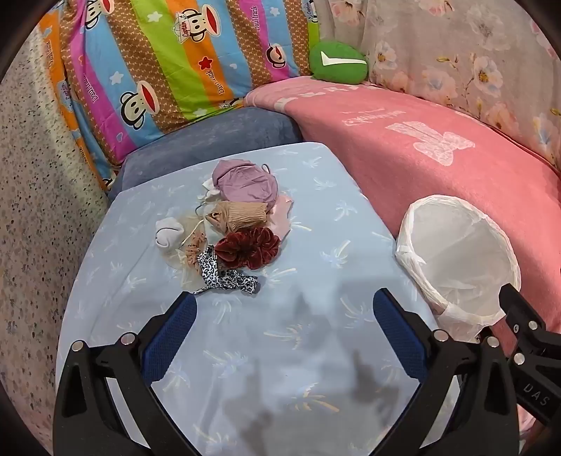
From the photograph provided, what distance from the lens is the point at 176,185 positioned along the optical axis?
0.497 metres

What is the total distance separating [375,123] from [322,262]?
1.487 ft

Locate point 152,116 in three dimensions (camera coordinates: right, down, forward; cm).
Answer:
(-61.2, -51.6, 75.4)

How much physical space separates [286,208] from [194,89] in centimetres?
86.5

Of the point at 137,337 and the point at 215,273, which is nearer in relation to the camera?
the point at 137,337

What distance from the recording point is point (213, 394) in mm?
180

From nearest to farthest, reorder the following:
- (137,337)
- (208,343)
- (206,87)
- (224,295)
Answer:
(137,337)
(208,343)
(224,295)
(206,87)

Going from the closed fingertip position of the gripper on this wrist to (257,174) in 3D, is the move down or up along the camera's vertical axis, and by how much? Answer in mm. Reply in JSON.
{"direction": "up", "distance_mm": 118}

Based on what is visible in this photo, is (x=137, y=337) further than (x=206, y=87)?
No

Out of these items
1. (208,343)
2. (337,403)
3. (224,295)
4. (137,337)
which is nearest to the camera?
(137,337)

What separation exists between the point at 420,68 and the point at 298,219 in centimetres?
104.9

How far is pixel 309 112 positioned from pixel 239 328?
0.694 meters

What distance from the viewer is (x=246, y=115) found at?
876 millimetres

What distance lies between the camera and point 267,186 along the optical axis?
313mm

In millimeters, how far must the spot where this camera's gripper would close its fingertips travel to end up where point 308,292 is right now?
146

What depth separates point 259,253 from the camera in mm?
293

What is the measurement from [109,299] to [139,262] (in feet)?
0.309

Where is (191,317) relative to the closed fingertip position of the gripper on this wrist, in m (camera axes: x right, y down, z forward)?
(-0.048, 0.011, -0.034)

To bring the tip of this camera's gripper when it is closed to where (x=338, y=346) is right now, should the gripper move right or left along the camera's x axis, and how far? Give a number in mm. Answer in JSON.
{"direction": "right", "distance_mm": 60}

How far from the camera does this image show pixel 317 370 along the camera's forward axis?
0.195 meters

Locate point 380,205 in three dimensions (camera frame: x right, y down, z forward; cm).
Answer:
(25.6, -6.4, 54.1)

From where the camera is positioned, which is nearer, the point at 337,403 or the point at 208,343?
the point at 337,403

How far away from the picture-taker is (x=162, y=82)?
2.210ft

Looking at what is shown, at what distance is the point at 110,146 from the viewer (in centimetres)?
69.1

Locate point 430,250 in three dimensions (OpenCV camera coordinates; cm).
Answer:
(33.0, 5.0, 41.1)

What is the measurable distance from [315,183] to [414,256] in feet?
0.790

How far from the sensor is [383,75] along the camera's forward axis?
89.0 centimetres
